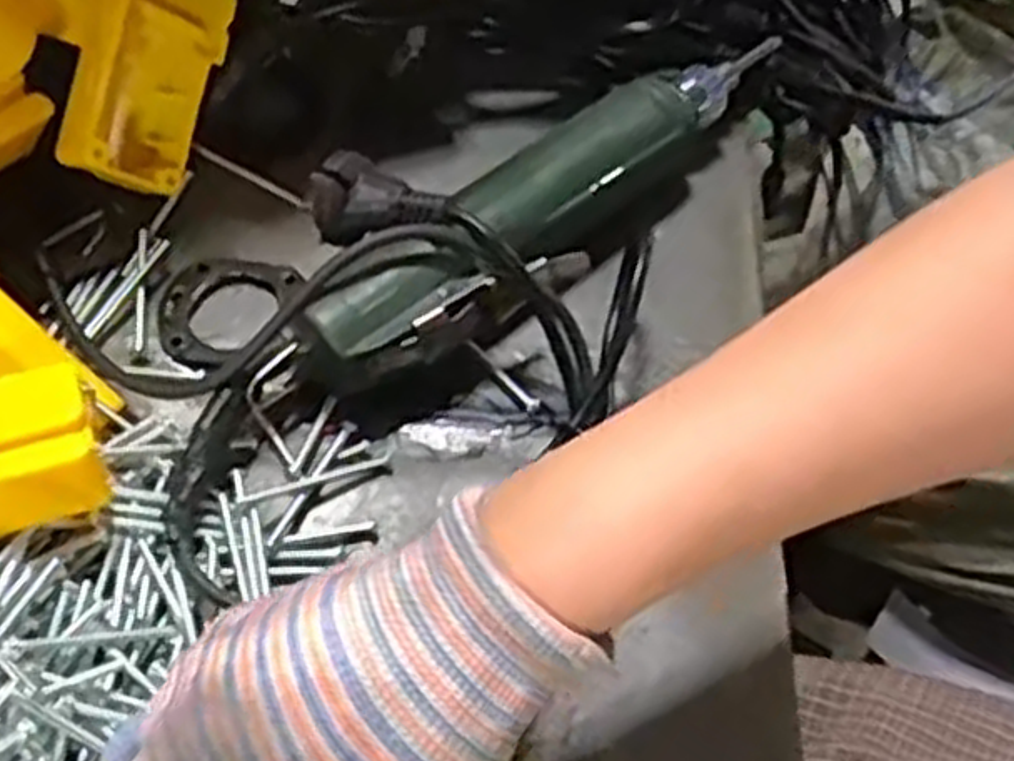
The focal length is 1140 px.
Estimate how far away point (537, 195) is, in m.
0.416
